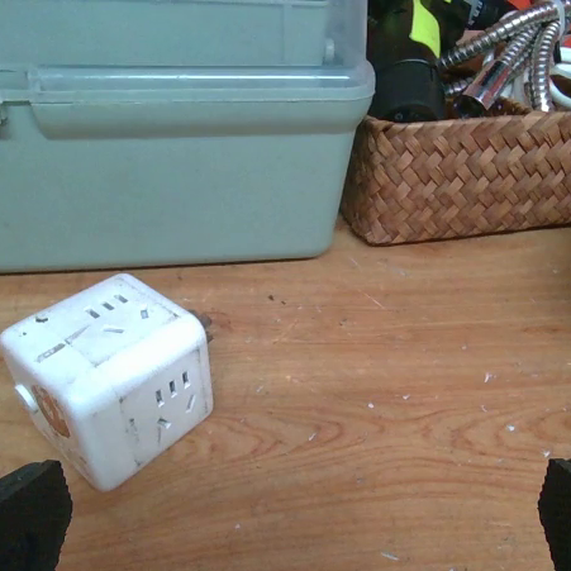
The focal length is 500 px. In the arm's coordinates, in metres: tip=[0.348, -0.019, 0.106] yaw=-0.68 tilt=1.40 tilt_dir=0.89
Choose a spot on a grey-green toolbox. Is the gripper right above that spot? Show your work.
Grey-green toolbox: at (127, 127)
Going straight down, the gripper lands: below the image
Offset right in the image ≈ -0.087 m
Offset up in the image ≈ 0.189 m
Image right, in the arm's axes = (cos(yaw), sin(yaw)) = (cos(-0.68), sin(-0.68)) = (0.778, -0.629)
Image up, in the arm's axes = (-sin(yaw), cos(yaw)) = (0.629, 0.778)
Move = offset right × image right + offset up × image up = -0.087 × (0.778, -0.629) + 0.189 × (0.629, 0.778) = (0.051, 0.202) m
New position = tip + move = (0.348, -0.019) + (0.051, 0.202) = (0.399, 0.183) m
Length of the move = √(0.051² + 0.202²) = 0.208 m
Lined up (within 0.02 m)? 0.208 ≥ 0.02, so no
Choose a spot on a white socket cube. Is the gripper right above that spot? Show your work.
White socket cube: at (108, 374)
Going straight down, the gripper lands: below the image
Offset right in the image ≈ -0.066 m
Offset up in the image ≈ 0.064 m
Image right, in the arm's axes = (cos(yaw), sin(yaw)) = (cos(-0.68), sin(-0.68)) = (0.778, -0.629)
Image up, in the arm's axes = (-sin(yaw), cos(yaw)) = (0.629, 0.778)
Move = offset right × image right + offset up × image up = -0.066 × (0.778, -0.629) + 0.064 × (0.629, 0.778) = (-0.011, 0.091) m
New position = tip + move = (0.348, -0.019) + (-0.011, 0.091) = (0.337, 0.072) m
Length of the move = √((-0.011)² + 0.091²) = 0.092 m
Lined up (within 0.02 m)? 0.092 ≥ 0.02, so no
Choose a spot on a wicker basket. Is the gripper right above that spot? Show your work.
Wicker basket: at (507, 177)
Going straight down, the gripper lands: below the image
Offset right in the image ≈ 0.135 m
Offset up in the image ≈ 0.259 m
Image right, in the arm's axes = (cos(yaw), sin(yaw)) = (cos(-0.68), sin(-0.68)) = (0.778, -0.629)
Image up, in the arm's axes = (-sin(yaw), cos(yaw)) = (0.629, 0.778)
Move = offset right × image right + offset up × image up = 0.135 × (0.778, -0.629) + 0.259 × (0.629, 0.778) = (0.268, 0.117) m
New position = tip + move = (0.348, -0.019) + (0.268, 0.117) = (0.616, 0.098) m
Length of the move = √(0.268² + 0.117²) = 0.292 m
Lined up (within 0.02 m)? 0.292 ≥ 0.02, so no
